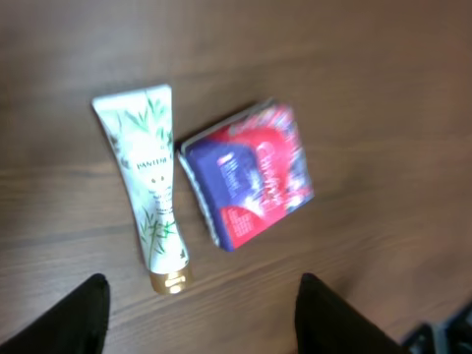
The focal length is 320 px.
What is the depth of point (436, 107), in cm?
51.4
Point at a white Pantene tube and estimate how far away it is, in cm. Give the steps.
Location: (133, 112)
Edges: (131, 92), (168, 293)
Size in the image = √((168 − 131)² + (293 − 92)²) = 204 px
Real size ≈ 21.2 cm
Distance = focal length × real size / size in the image = 320 × 21.2 / 204 = 33.3 cm
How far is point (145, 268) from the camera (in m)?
0.380
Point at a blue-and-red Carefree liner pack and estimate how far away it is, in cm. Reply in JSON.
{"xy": [242, 157], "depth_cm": 32.2}
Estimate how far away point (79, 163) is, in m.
0.319
